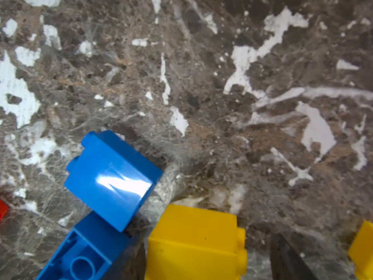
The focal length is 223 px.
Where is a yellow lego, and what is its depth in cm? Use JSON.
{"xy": [192, 260], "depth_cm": 9.2}
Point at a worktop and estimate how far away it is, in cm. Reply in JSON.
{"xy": [337, 126], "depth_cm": 11.1}
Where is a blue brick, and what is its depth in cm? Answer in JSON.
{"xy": [114, 183], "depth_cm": 11.1}
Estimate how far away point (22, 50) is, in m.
0.126
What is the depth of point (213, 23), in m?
0.113
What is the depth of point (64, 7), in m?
0.121
